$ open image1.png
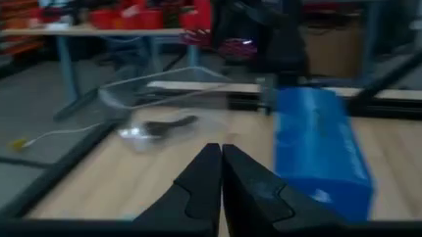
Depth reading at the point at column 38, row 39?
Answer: 15.2 feet.
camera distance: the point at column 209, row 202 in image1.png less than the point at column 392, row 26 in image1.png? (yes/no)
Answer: Yes.
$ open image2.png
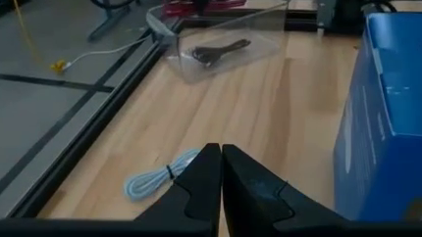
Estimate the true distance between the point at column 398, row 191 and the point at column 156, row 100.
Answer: 1.3 feet.
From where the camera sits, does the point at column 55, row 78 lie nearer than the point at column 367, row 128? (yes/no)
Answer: No.
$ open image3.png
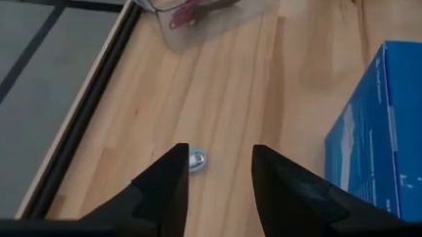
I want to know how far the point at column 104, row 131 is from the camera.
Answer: 1.5 feet.
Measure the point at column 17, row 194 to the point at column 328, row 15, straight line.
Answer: 4.5 feet.
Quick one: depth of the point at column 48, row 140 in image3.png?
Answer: 4.7 feet.
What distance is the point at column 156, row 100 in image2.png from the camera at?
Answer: 1.8 feet.
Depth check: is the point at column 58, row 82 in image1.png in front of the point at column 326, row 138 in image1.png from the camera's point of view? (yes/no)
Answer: No.
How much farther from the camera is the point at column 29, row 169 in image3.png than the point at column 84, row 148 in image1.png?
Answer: 2.5 feet.
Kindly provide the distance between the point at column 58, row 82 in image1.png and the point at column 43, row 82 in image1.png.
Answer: 0.6 feet.
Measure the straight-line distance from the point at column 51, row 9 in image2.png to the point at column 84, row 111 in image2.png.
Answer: 7.4 feet.
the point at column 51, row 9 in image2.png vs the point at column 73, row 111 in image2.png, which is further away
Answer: The point at column 51, row 9 in image2.png.
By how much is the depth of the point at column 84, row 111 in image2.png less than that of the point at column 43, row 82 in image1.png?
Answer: 6.0 feet.
